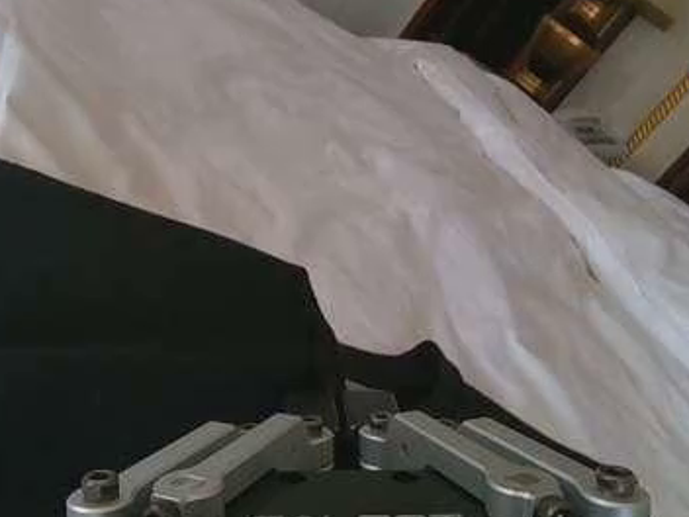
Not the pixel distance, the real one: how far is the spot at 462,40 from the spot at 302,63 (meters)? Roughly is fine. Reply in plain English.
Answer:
Somewhere around 2.86 m.
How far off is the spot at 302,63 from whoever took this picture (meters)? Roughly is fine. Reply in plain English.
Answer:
The spot at 302,63 sits about 0.94 m away.
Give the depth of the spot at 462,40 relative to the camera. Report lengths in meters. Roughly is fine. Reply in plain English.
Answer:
Roughly 3.62 m from the viewpoint.
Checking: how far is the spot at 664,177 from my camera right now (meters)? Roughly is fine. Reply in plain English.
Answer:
It's 2.20 m away.
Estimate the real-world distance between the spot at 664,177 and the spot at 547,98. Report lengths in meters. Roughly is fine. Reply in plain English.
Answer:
Around 0.49 m, point to point.
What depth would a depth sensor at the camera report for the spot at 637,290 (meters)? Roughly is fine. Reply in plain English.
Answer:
Roughly 1.03 m.
